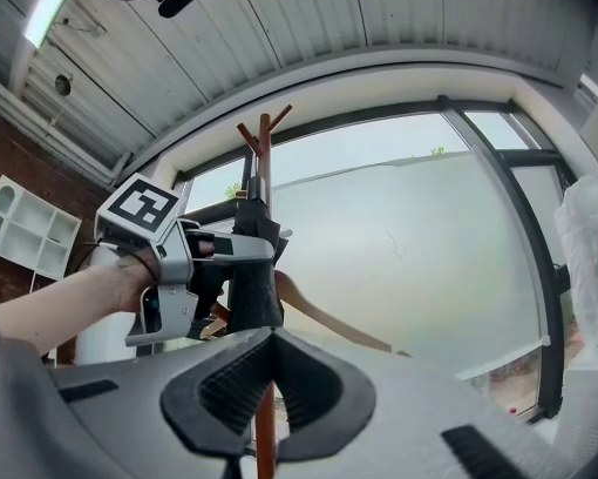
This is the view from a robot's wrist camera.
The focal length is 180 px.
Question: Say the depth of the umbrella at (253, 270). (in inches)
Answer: Approximately 7.7in.

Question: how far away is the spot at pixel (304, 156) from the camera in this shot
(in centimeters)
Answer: Approximately 126.0cm.

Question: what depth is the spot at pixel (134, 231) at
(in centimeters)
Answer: Approximately 10.7cm.

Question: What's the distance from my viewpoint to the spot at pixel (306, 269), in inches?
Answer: Approximately 36.4in.

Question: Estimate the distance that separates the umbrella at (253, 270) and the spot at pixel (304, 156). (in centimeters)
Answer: Approximately 125.2cm.

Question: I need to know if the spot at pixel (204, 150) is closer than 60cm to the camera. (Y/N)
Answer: N.

